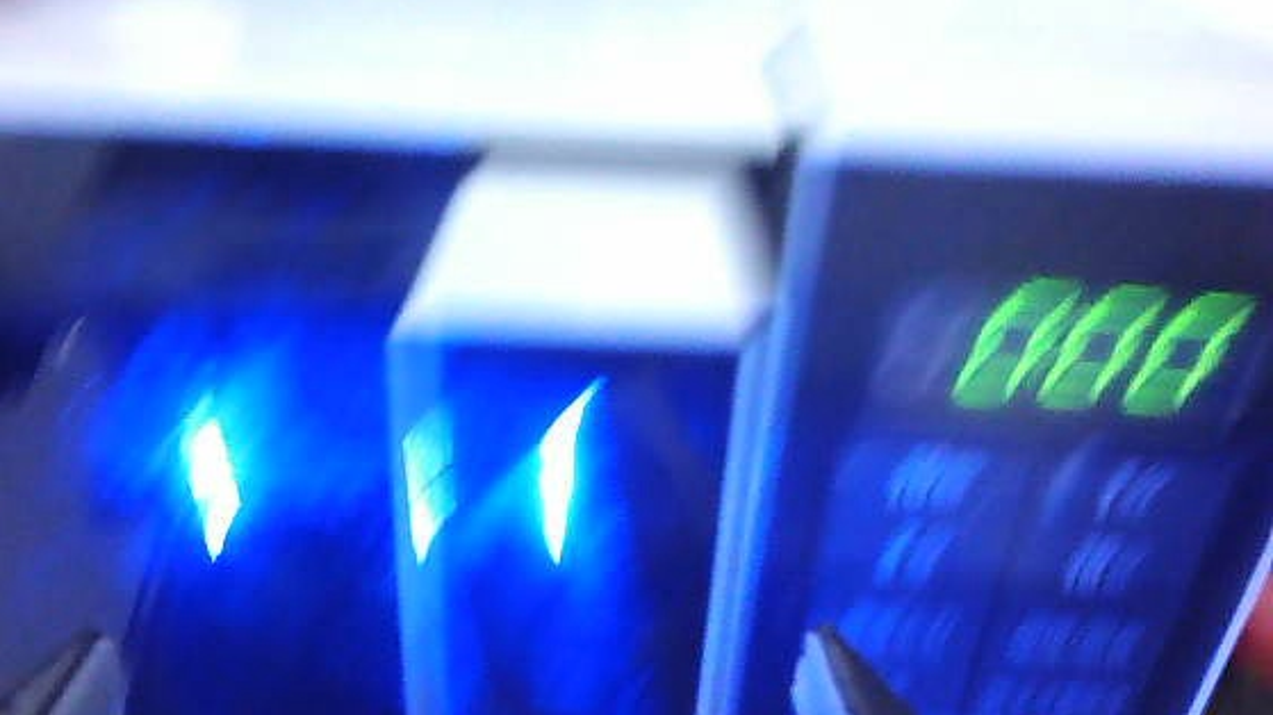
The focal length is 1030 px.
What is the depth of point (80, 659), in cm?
9.0
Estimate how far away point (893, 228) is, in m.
0.128
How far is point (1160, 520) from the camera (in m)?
0.145
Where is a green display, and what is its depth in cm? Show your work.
Position in the image: (1057, 347)
Edges: (973, 341), (1228, 352)
Size in pixels = √((1228 − 973)² + (352 − 341)²) = 255 px
True size ≈ 3.1 cm
Depth = focal length × true size ÷ size in pixels = 1030 × 3.1 ÷ 255 = 12.5 cm
